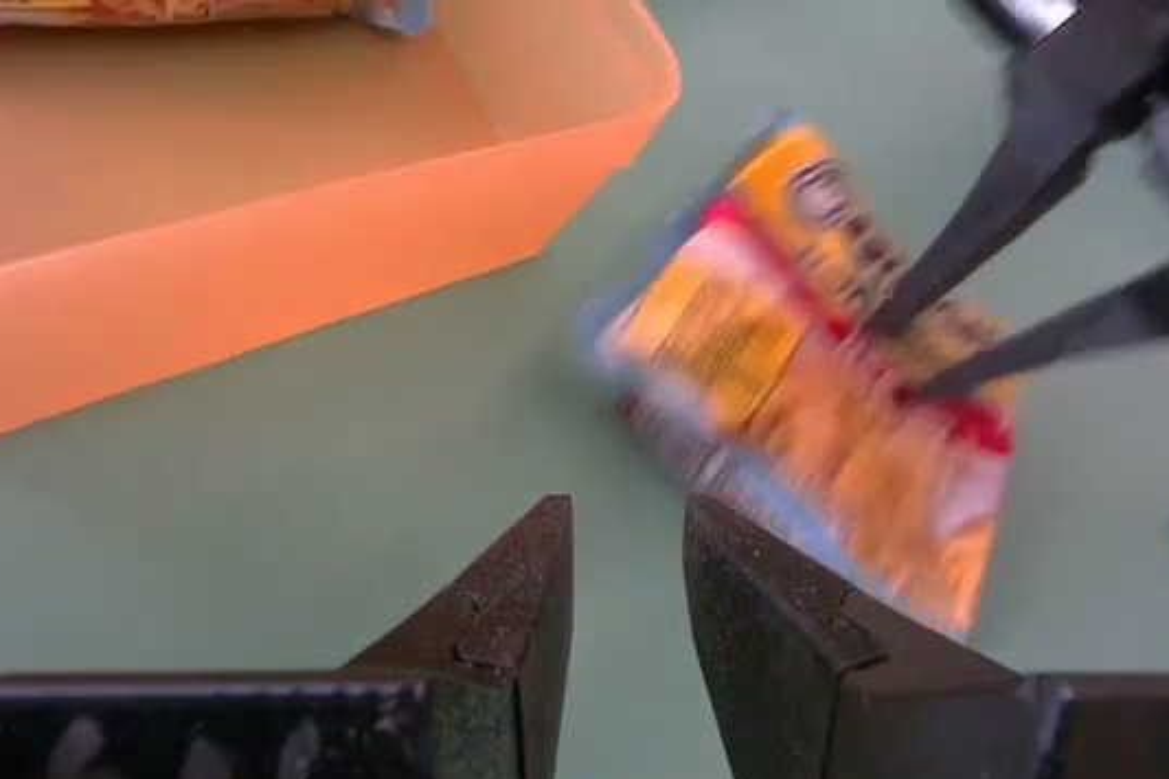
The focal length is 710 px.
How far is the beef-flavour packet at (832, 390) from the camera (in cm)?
22.1
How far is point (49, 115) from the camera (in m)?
0.177
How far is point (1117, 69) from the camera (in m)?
0.171
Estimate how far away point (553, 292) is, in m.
0.210
